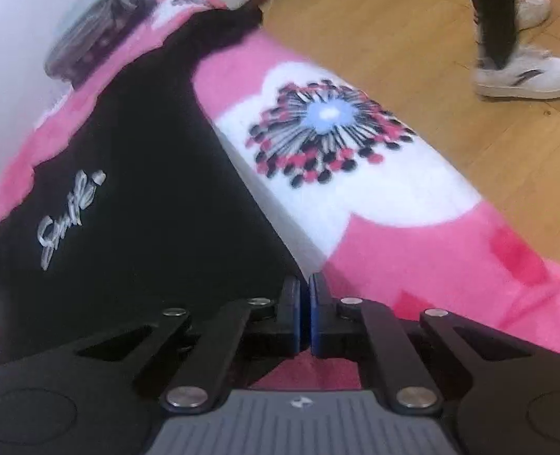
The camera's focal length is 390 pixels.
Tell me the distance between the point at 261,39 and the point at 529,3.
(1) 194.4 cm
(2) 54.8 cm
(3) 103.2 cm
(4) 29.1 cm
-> 3
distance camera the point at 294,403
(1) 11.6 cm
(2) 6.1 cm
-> 2
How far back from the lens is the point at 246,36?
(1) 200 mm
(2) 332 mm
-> 2
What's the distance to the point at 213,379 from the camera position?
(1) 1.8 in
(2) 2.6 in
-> 2
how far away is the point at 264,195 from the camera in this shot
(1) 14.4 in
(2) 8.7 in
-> 2
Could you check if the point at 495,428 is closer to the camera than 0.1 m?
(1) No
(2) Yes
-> 2
